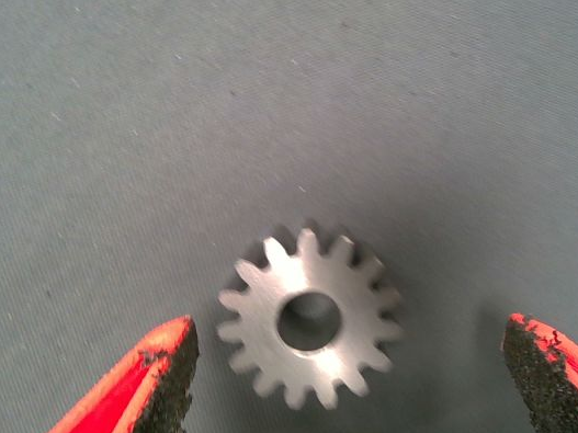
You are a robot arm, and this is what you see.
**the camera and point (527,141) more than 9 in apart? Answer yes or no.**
No.

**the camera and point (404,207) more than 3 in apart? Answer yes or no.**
Yes.

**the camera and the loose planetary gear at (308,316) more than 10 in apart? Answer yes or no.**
No.

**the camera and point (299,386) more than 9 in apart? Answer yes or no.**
No.

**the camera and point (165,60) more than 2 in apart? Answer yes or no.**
Yes.

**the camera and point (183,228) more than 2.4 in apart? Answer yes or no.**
Yes.

